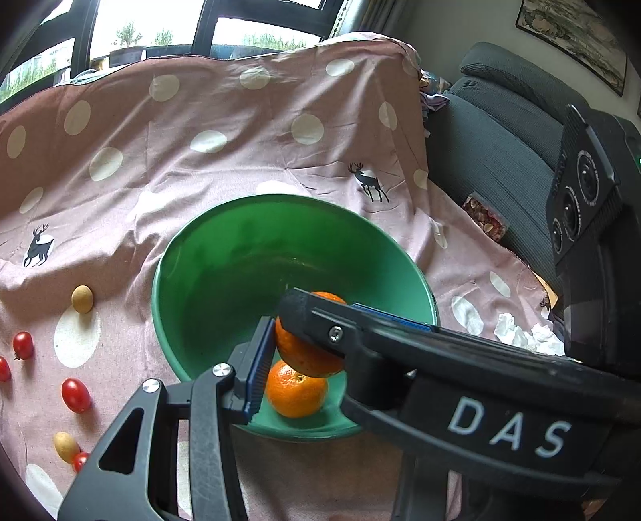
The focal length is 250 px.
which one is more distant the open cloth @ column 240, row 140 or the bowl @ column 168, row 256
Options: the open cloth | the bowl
the open cloth
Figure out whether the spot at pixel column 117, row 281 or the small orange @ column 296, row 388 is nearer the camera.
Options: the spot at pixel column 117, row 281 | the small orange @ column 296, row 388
the small orange @ column 296, row 388
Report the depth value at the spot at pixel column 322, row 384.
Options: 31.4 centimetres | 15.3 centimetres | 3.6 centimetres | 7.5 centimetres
15.3 centimetres
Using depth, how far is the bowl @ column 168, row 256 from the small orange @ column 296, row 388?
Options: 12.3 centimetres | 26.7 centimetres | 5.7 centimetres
12.3 centimetres
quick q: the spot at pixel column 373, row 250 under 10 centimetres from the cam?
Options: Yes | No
No
